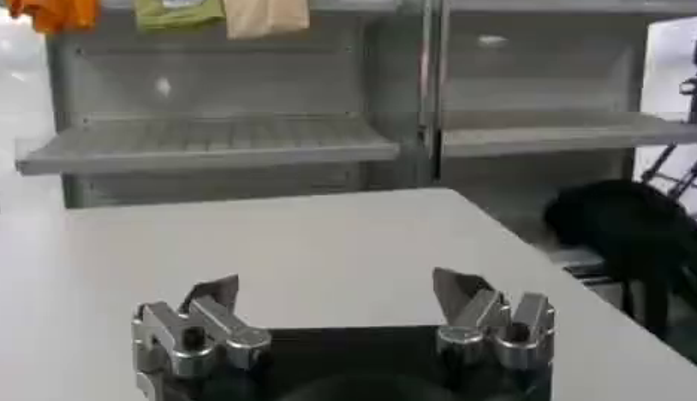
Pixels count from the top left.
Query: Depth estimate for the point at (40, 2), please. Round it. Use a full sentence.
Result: The z-distance from the camera to the point at (40, 2) is 97 cm.
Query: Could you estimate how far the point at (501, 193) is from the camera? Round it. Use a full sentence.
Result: The camera is separated from the point at (501, 193) by 174 cm.
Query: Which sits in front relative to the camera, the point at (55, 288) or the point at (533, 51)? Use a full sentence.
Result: Between the point at (55, 288) and the point at (533, 51), the lens is nearest to the point at (55, 288).
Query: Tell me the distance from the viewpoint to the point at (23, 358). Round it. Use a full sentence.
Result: From the viewpoint of this photo, the point at (23, 358) is 34 cm away.
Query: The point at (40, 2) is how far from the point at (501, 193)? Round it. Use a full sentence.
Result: The Euclidean distance from the point at (501, 193) to the point at (40, 2) measures 145 cm.
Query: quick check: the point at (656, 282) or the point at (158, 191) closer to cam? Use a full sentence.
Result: Of the point at (656, 282) and the point at (158, 191), nearest the camera position is the point at (656, 282).
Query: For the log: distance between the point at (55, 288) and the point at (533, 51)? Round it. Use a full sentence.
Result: In the real scene, the point at (55, 288) and the point at (533, 51) are separated by 159 cm, point to point.
